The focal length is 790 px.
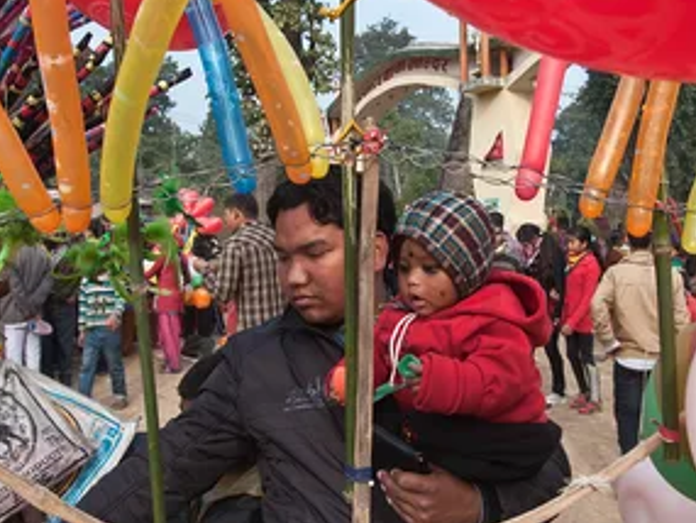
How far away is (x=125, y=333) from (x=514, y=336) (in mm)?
8049

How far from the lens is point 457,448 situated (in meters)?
1.49

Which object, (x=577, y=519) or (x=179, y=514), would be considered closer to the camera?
(x=179, y=514)

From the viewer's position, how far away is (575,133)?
1801 inches

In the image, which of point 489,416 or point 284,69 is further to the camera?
point 489,416

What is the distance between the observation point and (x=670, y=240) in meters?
1.22

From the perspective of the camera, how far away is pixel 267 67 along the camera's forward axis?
1058mm

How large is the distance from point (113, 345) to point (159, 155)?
31.3 metres

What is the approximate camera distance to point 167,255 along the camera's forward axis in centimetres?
171

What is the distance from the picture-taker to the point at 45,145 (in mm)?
1900

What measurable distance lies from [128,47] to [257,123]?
6.66 m

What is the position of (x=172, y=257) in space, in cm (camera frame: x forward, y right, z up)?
(171, -37, 1)

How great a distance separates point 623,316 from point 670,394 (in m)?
3.41

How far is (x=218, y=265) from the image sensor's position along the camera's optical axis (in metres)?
5.13

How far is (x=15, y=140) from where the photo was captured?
110 centimetres

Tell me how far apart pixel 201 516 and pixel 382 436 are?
0.54 meters

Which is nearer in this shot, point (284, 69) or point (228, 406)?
point (284, 69)

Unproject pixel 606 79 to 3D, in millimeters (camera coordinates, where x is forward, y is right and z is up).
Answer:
(14477, 4929, 3459)

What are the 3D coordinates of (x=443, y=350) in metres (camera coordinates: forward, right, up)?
(1.64, 0.20, -0.19)

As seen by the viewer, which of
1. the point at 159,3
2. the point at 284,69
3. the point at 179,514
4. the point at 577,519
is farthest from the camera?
the point at 577,519

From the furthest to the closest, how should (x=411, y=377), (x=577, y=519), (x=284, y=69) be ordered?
(x=577, y=519), (x=411, y=377), (x=284, y=69)

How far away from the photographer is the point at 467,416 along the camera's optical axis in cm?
153

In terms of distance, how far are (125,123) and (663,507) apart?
52.1 inches
